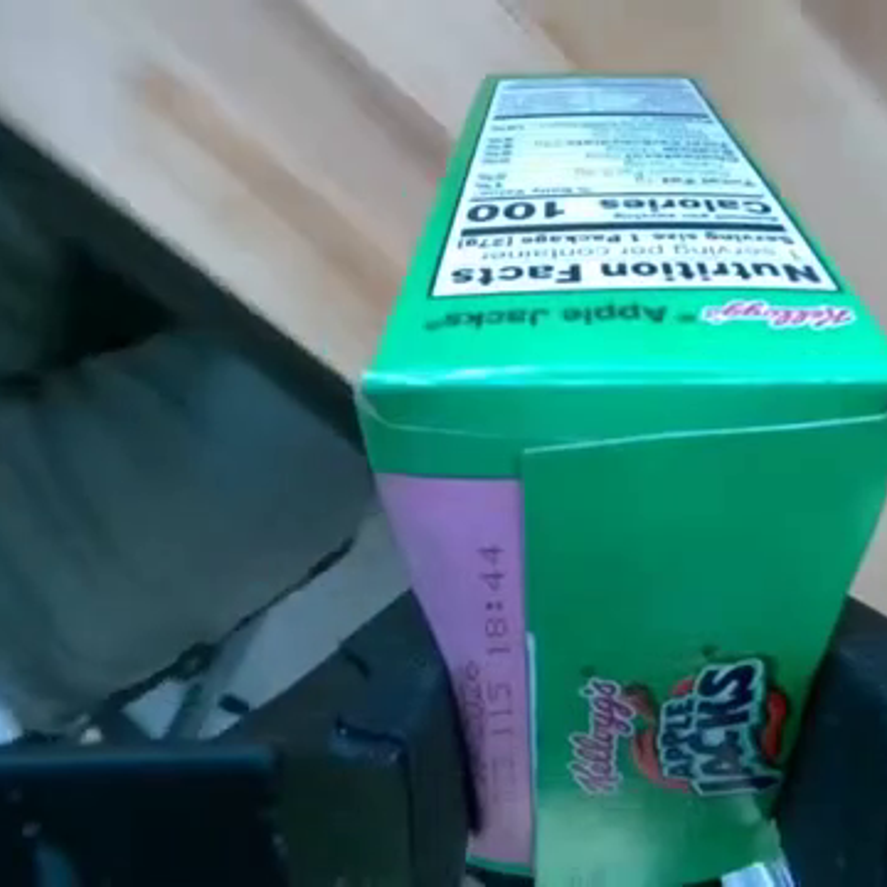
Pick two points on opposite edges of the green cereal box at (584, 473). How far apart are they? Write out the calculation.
Real size: about 4.3 cm
Opposite edges: (357, 404), (861, 558)
Size in pixels = sqrt((861 - 357)^2 + (558 - 404)^2) = 527 px
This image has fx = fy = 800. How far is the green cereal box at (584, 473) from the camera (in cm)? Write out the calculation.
Distance = focal length * real size / size in pixels = 800 * 4.3 / 527 = 6.5 cm
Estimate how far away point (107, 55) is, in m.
0.244
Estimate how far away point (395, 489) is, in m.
0.063
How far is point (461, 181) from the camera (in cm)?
9.5
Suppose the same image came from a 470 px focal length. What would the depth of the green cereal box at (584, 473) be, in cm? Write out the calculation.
Distance = focal length * real size / size in pixels = 470 * 4.3 / 527 = 3.8 cm
